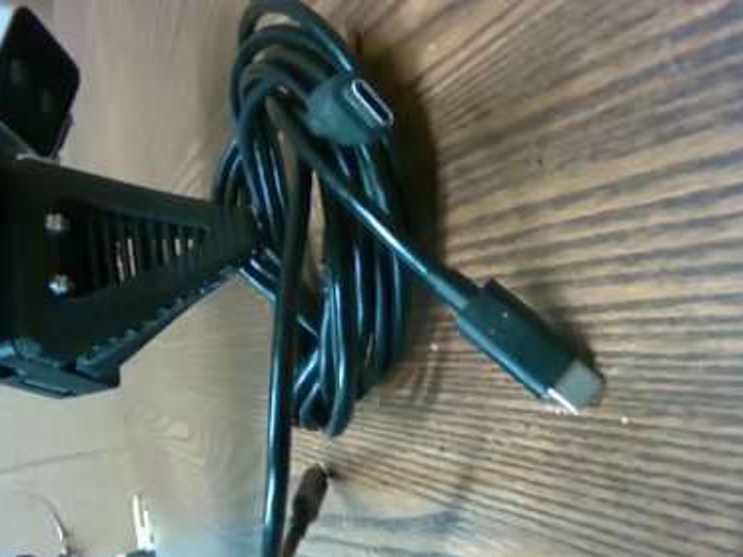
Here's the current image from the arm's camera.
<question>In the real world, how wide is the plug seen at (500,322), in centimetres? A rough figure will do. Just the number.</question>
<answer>1</answer>
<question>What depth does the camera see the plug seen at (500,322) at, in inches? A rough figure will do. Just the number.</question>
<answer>5</answer>
